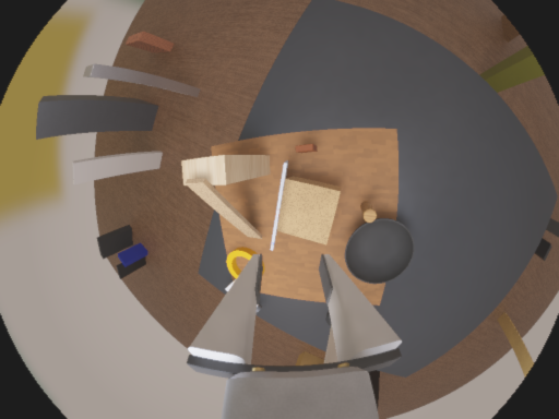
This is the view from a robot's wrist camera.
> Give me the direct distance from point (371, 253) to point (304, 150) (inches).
10.7 inches
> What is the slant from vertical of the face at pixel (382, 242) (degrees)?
90°
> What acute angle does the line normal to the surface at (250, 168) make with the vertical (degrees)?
90°
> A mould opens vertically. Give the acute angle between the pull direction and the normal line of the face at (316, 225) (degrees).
0°
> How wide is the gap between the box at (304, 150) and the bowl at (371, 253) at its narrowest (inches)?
6.7 inches
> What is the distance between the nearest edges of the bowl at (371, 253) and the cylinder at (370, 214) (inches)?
0.3 inches
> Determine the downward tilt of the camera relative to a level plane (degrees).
65°
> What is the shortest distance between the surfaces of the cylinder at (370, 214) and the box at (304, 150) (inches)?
5.6 inches
